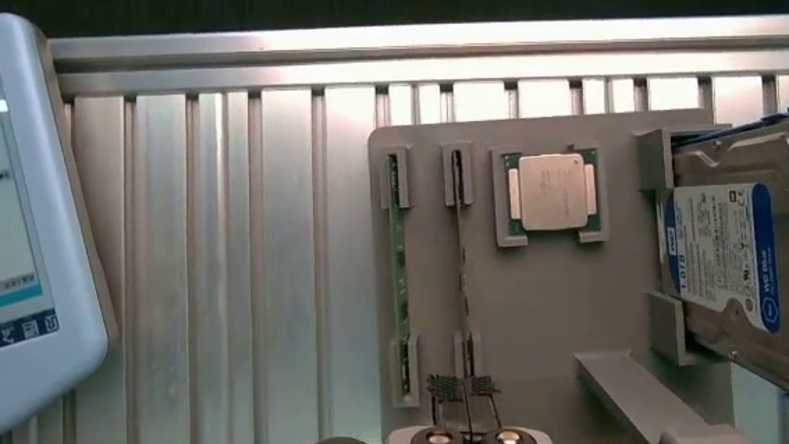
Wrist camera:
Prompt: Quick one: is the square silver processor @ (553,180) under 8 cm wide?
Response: yes

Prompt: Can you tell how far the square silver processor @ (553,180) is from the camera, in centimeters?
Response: Looks like 31.4 cm.

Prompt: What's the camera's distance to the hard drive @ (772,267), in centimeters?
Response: Looks like 20.9 cm.

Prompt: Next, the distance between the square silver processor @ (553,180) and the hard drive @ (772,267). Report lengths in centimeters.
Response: Straight line: 12.7 cm.

